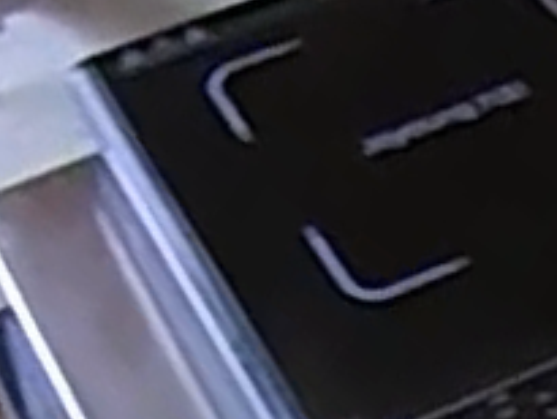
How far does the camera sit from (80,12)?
46.74 inches

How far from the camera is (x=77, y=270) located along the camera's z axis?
872mm

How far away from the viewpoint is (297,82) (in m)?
0.87

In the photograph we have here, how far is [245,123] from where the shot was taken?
844 millimetres

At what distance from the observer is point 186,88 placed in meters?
0.88

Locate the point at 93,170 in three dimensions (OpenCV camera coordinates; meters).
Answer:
(-0.090, -0.019, 0.898)

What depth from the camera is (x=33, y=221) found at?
2.916ft

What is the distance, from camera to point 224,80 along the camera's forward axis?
860mm

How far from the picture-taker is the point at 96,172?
89.9 centimetres

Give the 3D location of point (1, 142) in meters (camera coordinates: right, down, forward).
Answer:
(-0.157, -0.038, 1.044)

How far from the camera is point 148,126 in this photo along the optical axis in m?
0.88

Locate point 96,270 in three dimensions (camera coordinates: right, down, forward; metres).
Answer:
(-0.086, 0.029, 0.865)
